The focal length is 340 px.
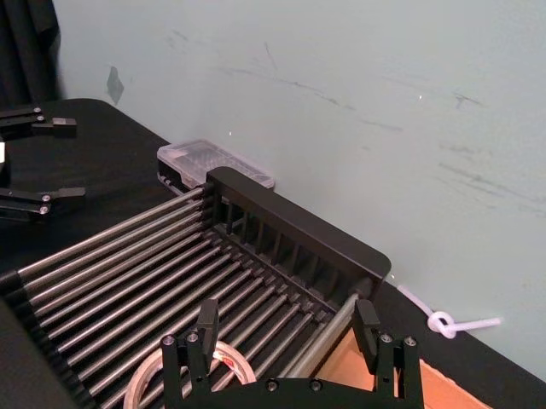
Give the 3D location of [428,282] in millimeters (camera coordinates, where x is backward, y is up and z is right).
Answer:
(-363, -79, 167)

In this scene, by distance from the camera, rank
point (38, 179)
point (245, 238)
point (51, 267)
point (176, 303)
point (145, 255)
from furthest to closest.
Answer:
point (38, 179) → point (245, 238) → point (145, 255) → point (176, 303) → point (51, 267)

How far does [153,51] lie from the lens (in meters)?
0.55

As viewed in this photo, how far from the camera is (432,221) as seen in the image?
33.5 cm

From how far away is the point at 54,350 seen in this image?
25.8 cm

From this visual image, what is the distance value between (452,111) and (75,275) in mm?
352

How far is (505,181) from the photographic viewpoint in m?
0.28

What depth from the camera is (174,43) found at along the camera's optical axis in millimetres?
504

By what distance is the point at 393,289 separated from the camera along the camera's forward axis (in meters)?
0.39

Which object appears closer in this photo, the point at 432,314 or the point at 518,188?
the point at 518,188

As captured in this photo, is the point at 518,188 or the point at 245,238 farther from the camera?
the point at 245,238

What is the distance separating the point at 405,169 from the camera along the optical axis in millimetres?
335

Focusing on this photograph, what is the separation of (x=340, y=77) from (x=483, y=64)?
12.9cm

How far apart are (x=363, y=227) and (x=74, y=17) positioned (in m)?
0.73

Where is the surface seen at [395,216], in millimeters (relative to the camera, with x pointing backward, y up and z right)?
(-361, -7, 129)

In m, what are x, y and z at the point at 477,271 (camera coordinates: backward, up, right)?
(-0.323, -0.060, 0.196)

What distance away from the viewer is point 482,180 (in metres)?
0.29

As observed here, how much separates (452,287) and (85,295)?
360 mm

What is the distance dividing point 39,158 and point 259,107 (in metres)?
0.35

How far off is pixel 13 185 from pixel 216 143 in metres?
0.28

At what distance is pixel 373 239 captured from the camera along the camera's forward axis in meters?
0.39

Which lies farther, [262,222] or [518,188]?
[262,222]

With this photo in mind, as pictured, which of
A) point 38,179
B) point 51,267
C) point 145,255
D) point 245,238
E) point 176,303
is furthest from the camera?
point 38,179
